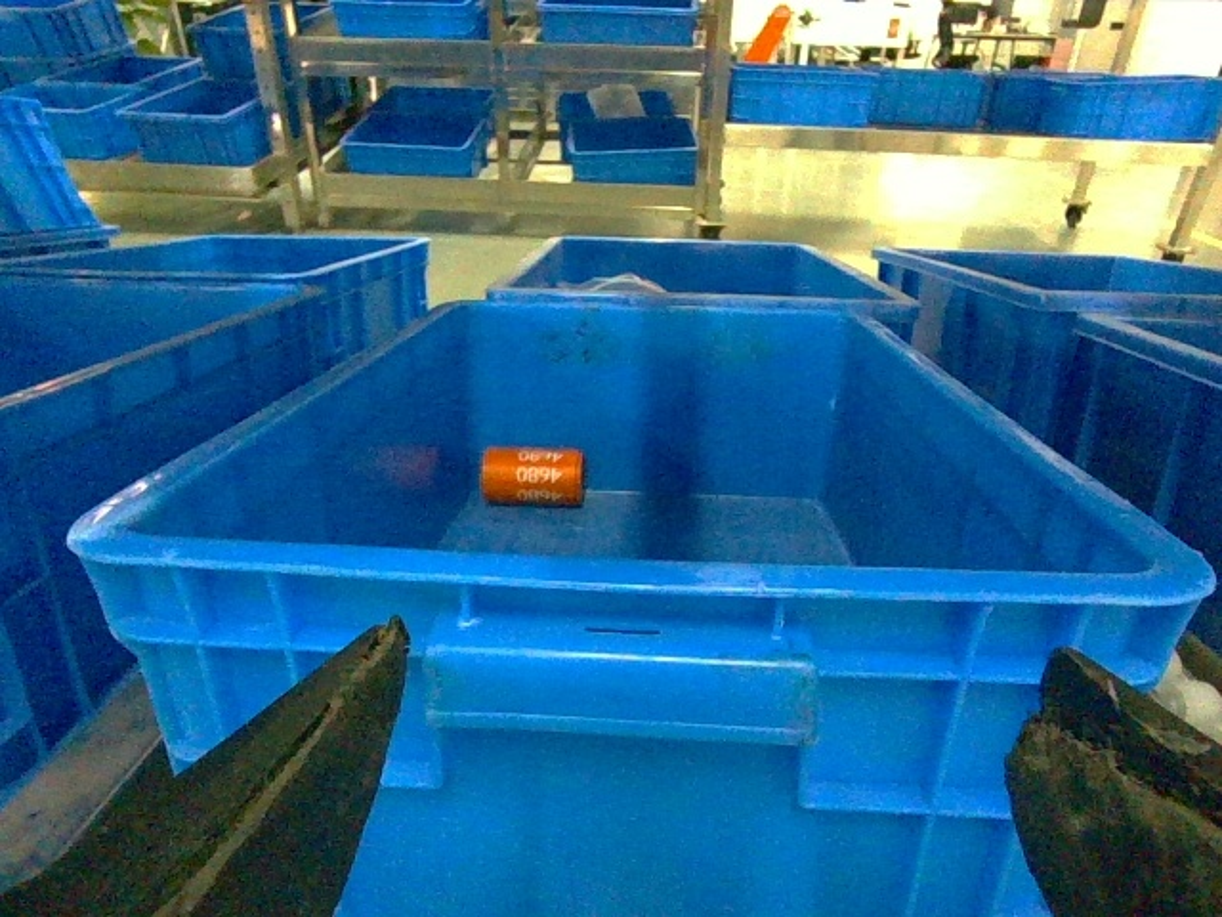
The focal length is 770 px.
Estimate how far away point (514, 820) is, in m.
0.24
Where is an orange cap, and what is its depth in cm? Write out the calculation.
Location: (533, 474)
Edge pixels: (480, 475), (583, 478)
Apparent span = √((583 - 480)² + (478 - 475)²) = 103 px
Actual span ≈ 8.1 cm
Distance = focal length × actual span / apparent span = 770 × 8.1 / 103 = 60.6 cm
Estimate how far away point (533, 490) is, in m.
0.60
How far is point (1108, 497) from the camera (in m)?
0.26
